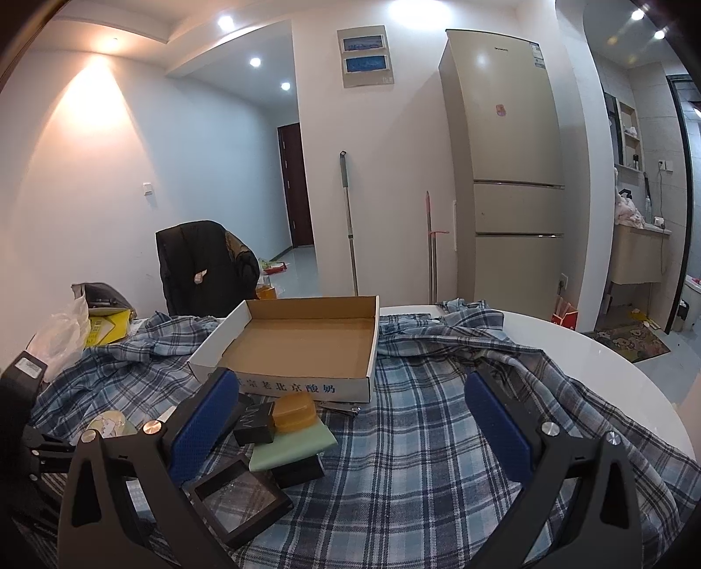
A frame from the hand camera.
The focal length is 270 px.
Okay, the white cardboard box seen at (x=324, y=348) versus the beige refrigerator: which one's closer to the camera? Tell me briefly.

That would be the white cardboard box.

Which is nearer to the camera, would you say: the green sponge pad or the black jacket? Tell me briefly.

Looks like the green sponge pad.

